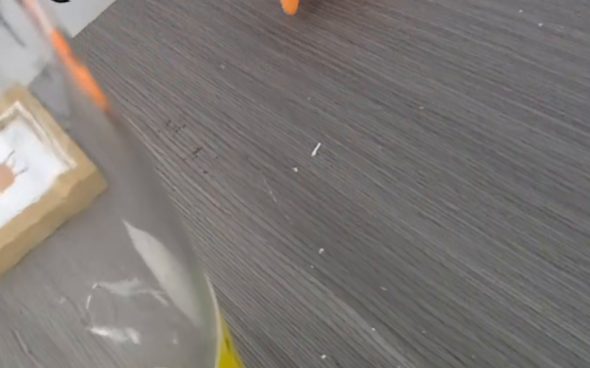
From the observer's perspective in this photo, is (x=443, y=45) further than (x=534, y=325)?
Yes

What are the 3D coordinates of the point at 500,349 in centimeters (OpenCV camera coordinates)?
(8.8, 7.3, 26.5)

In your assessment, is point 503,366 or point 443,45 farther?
point 443,45

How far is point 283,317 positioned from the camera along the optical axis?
0.896 feet

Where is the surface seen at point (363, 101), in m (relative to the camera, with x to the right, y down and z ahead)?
(0.036, -0.046, 0.353)

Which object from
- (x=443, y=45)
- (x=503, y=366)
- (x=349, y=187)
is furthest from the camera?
(x=443, y=45)

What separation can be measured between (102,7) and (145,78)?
0.550ft

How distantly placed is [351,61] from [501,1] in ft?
0.30

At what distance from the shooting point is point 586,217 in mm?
302

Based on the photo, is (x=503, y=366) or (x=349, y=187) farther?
(x=349, y=187)

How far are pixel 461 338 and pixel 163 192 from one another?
17.5 cm

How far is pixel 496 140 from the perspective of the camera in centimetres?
33.1

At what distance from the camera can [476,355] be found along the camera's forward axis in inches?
10.36

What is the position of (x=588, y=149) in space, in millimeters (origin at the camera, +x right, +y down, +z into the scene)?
(138, -12, 324)

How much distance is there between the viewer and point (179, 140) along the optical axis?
346 mm

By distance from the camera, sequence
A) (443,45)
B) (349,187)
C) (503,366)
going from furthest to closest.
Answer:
(443,45), (349,187), (503,366)

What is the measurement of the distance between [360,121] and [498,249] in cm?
10.3

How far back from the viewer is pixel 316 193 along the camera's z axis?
316mm

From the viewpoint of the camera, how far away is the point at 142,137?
0.35m

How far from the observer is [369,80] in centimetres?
36.2

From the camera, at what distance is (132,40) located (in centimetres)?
40.8

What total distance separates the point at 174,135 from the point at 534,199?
204mm

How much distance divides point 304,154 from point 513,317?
0.439ft
